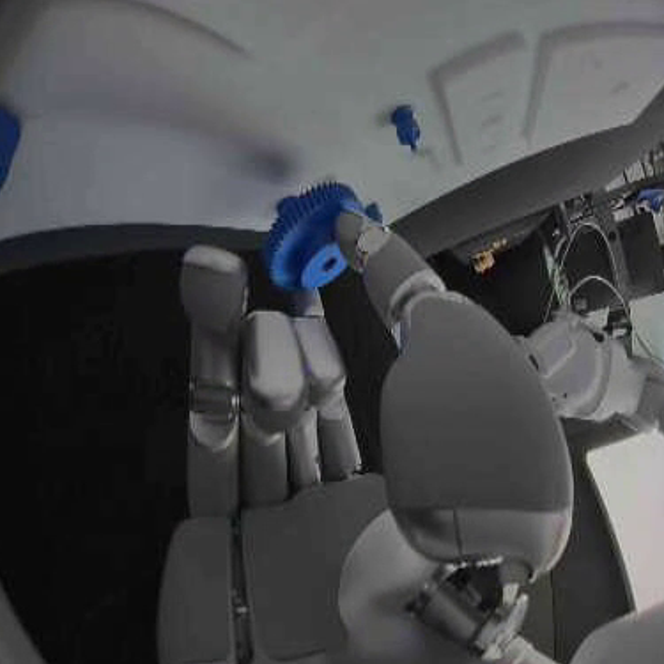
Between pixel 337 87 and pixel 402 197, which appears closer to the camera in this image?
pixel 337 87

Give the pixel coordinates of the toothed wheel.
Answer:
(310, 236)

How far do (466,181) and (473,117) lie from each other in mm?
116

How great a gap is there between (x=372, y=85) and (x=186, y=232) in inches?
5.92

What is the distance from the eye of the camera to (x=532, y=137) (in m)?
0.142

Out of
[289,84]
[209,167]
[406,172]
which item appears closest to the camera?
[289,84]

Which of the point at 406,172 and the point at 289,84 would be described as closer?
the point at 289,84

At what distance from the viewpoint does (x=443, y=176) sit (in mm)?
202

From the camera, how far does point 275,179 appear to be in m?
0.144

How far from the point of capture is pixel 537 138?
0.143m

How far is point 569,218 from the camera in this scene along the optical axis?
666mm

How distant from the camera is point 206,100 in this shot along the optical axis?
0.247 feet

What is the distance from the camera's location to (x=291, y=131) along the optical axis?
4.36 inches

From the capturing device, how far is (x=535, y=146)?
15.6 centimetres

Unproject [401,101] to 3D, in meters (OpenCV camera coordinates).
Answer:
(0.035, -0.104, 0.107)

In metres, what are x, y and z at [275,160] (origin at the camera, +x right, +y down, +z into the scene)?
(-0.035, -0.081, 0.128)

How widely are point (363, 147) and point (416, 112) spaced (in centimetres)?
4.0

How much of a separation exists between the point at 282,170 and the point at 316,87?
0.056m
